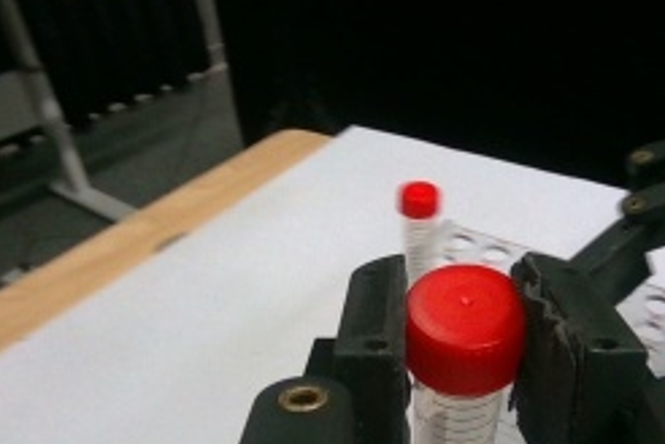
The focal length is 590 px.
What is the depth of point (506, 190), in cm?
54.6
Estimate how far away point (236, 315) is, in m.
0.42
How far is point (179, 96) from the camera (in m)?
2.43
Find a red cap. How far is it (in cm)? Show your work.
Position in the image: (466, 309)
Endpoints: (464, 266), (464, 393)
Size in the image = 393 − 266 = 127 px
Actual size ≈ 2.1 cm
Depth = focal length × actual size ÷ size in the image = 590 × 2.1 ÷ 127 = 9.8 cm
